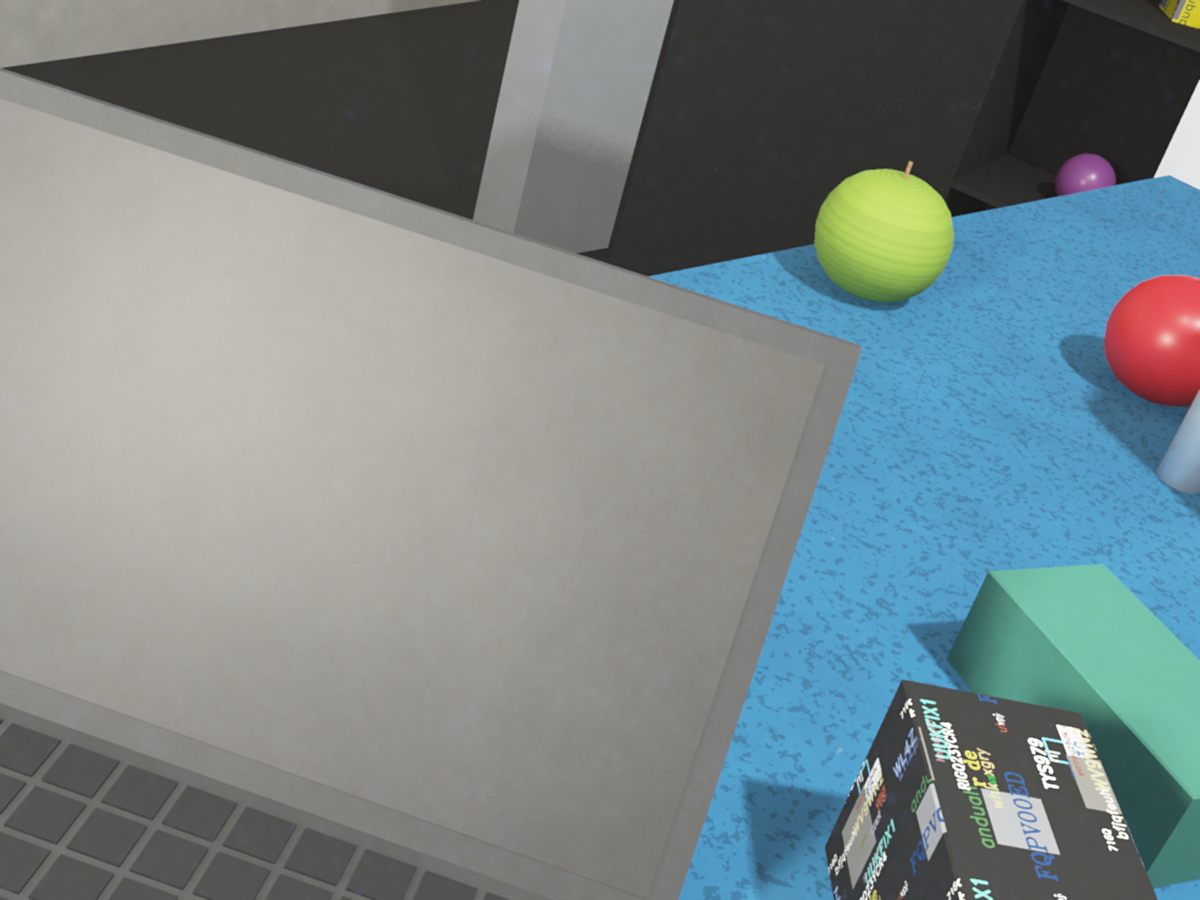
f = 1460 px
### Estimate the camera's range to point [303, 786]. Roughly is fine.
44 centimeters

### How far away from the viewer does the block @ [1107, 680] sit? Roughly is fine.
53 centimeters

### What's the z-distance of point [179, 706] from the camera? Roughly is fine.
44 centimeters

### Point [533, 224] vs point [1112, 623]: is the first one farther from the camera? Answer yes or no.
yes

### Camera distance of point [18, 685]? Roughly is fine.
45 centimeters

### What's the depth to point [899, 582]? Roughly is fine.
64 centimeters

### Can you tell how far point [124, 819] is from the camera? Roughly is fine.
42 centimeters

